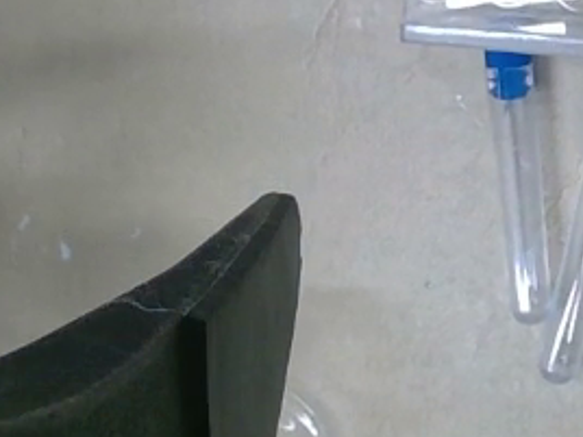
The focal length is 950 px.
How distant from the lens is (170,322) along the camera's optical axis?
0.10 m

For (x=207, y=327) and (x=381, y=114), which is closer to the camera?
(x=207, y=327)

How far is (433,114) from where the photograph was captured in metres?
0.28

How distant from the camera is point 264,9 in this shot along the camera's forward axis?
0.982ft

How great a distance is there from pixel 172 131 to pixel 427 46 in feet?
0.34

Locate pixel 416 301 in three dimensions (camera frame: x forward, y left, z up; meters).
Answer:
(0.299, -0.040, -0.026)

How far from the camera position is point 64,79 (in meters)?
0.36

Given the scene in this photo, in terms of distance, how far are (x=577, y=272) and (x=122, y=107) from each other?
0.555ft

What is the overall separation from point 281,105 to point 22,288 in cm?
15.1

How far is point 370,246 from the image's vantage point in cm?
30.3

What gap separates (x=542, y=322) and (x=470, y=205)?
4.1 cm

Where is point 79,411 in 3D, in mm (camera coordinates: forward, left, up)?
(72, 14, -13)

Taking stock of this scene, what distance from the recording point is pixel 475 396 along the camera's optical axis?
0.975 ft

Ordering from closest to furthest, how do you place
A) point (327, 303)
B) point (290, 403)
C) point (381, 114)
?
point (381, 114)
point (327, 303)
point (290, 403)

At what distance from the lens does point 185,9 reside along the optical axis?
0.32 metres

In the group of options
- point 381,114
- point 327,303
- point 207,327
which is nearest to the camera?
point 207,327

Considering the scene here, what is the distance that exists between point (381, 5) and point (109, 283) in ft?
0.52

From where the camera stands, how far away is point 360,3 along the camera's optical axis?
0.28m

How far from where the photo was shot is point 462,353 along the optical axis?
0.29 m

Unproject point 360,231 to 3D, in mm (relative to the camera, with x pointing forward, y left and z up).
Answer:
(303, -23, -4)

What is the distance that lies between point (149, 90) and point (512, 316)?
146 mm
